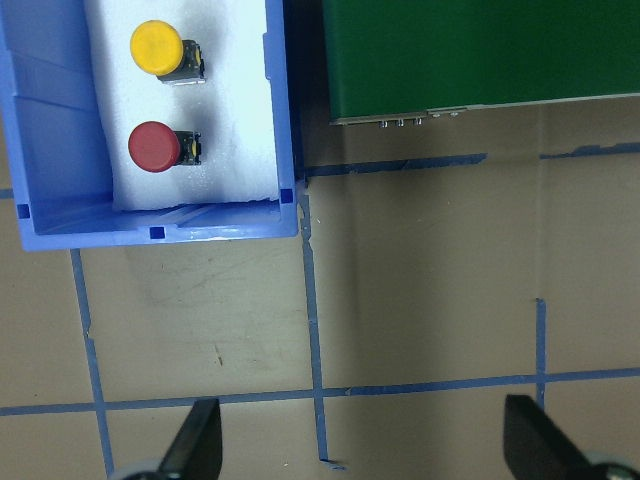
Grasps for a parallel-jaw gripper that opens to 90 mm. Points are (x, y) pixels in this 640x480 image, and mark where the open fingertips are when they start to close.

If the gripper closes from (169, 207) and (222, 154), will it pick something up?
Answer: No

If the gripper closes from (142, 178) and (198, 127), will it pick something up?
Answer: Yes

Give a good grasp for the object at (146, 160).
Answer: [[164, 185], [167, 110]]

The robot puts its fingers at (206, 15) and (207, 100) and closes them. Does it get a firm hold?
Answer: No

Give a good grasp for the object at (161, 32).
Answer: [[149, 89], [188, 22]]

